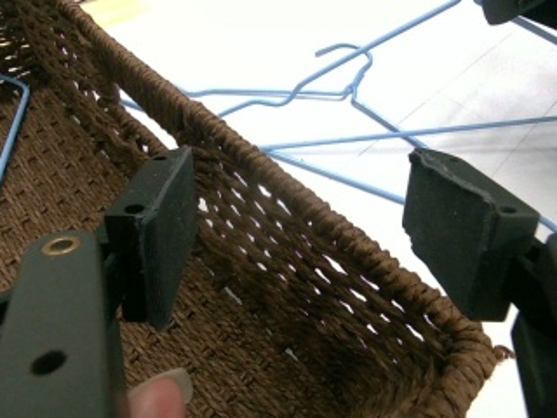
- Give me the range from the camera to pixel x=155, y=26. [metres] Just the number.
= 0.408
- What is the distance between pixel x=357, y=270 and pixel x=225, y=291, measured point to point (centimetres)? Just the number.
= 12.0
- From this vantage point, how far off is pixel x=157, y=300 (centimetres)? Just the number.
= 8.4
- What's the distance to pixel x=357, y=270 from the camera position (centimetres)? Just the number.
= 13.7
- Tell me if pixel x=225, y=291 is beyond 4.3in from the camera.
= Yes.
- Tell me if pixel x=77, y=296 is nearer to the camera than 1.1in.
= No.
